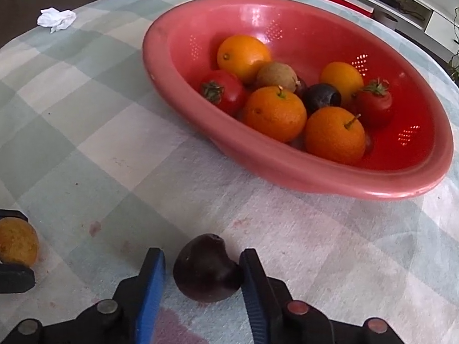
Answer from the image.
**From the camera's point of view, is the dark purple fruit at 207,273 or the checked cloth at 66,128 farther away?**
the checked cloth

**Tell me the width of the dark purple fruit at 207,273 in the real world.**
approx. 1.0 inches

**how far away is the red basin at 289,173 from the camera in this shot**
approx. 3.5 inches

